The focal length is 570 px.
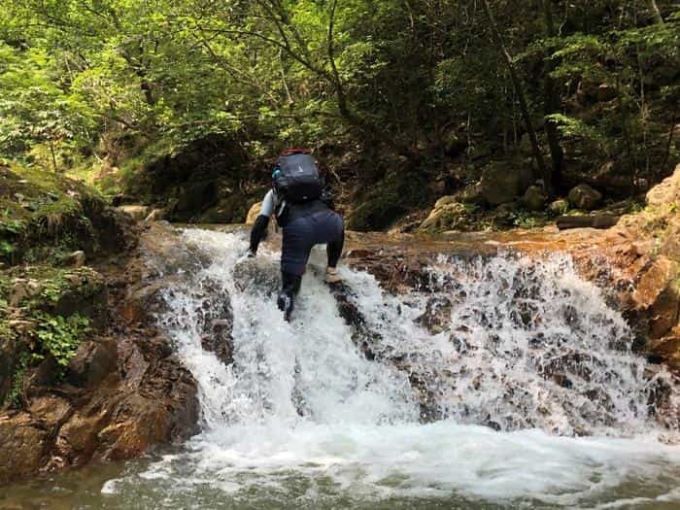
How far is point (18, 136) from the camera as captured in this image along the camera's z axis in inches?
416

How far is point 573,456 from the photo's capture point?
195 inches

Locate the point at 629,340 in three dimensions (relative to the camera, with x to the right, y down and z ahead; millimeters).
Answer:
(3407, 1008, 6676)

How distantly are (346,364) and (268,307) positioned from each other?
1.15 metres

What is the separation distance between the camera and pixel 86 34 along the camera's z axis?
14.5 m

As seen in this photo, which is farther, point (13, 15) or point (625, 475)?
point (13, 15)

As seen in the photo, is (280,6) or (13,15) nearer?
(280,6)

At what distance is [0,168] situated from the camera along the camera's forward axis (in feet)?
21.3

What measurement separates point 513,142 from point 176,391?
1052 cm

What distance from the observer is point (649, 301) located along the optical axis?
6.67m

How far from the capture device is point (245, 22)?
12.2 meters

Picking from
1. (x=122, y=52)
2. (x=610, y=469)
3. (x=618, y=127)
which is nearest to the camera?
(x=610, y=469)

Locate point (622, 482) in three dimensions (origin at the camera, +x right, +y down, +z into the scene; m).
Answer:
(2.15, 1.73, 4.32)

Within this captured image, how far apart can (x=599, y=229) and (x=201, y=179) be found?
11.3m

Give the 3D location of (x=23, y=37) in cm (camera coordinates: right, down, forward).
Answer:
(-822, -566, 1472)

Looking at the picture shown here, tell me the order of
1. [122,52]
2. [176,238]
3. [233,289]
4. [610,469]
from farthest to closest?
1. [122,52]
2. [176,238]
3. [233,289]
4. [610,469]

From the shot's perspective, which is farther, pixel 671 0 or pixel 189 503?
pixel 671 0

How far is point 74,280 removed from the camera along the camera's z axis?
5480 millimetres

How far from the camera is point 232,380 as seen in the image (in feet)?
19.5

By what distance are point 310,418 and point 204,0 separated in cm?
915

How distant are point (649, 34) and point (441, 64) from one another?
463 centimetres

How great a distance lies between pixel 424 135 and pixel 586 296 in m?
8.03

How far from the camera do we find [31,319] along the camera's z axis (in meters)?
4.95
